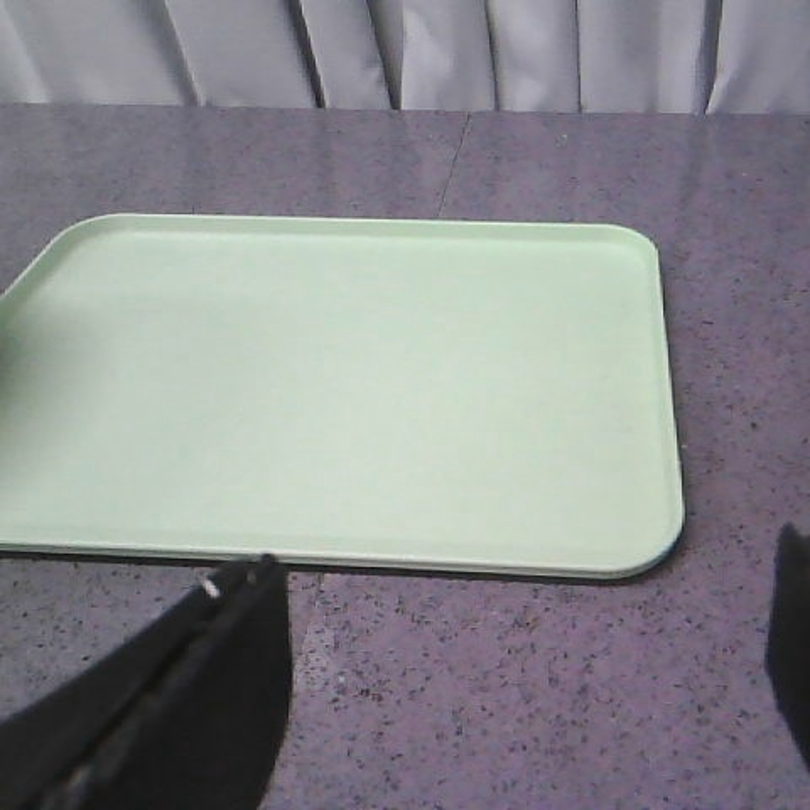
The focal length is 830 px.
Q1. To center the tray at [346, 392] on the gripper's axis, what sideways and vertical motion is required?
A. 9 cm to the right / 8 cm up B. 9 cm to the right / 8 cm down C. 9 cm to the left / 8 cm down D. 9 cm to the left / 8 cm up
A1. C

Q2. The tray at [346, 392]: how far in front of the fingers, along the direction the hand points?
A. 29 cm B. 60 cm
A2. A

